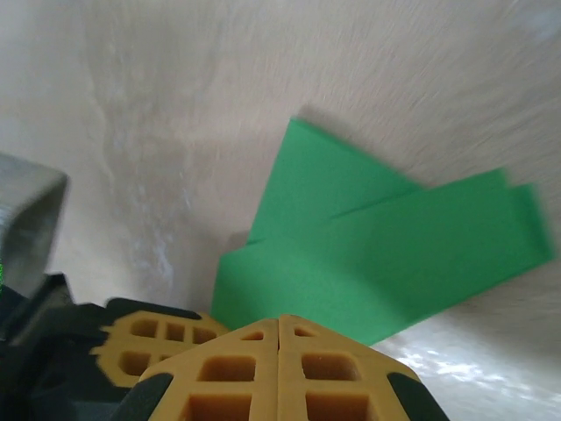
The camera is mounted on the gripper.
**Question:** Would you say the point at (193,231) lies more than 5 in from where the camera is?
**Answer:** yes

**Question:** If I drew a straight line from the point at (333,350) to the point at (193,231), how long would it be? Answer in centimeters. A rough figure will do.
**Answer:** Roughly 10 cm in a straight line.

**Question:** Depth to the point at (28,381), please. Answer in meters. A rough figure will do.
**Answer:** It's 0.11 m away.

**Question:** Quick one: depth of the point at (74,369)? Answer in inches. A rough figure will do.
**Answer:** 4 in, roughly.

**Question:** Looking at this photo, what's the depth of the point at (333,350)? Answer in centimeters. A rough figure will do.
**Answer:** It's roughly 7 cm from the lens.

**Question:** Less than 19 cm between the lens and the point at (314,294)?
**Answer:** yes

